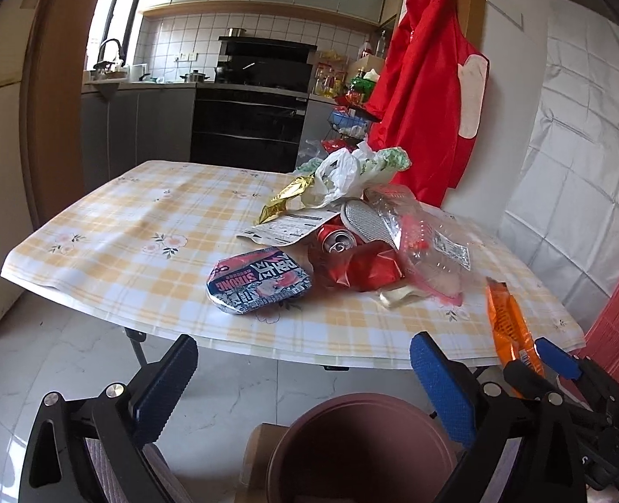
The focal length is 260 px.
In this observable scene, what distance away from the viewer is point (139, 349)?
0.440 metres

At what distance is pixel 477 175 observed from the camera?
0.748 meters

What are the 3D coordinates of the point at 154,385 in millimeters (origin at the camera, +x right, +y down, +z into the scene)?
(-49, 42, 66)

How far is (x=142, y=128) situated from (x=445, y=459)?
229.1 centimetres

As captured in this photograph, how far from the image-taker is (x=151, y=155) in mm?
1815

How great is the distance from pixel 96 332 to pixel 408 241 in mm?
960

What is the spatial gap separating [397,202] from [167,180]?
52.8 centimetres

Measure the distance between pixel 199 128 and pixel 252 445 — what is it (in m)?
2.165

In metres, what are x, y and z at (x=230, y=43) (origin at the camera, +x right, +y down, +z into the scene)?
(-0.714, -1.945, 1.817)

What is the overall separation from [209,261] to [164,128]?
6.852 ft

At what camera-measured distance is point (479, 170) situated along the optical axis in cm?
73.8

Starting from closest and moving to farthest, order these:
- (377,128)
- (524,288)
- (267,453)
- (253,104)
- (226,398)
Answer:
(267,453) → (524,288) → (226,398) → (377,128) → (253,104)

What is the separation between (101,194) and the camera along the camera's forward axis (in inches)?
17.49

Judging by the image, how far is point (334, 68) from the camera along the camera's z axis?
2.043 m

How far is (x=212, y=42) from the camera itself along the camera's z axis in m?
1.858

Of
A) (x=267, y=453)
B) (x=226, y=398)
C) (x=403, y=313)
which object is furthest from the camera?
(x=226, y=398)

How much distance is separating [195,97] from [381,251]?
82.76 inches

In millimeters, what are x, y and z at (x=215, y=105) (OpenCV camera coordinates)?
(-735, -1173, 1781)

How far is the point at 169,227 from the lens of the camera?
39.2 centimetres

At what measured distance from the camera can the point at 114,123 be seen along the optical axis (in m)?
1.162

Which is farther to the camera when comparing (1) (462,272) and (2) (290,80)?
(2) (290,80)

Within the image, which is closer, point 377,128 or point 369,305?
point 369,305
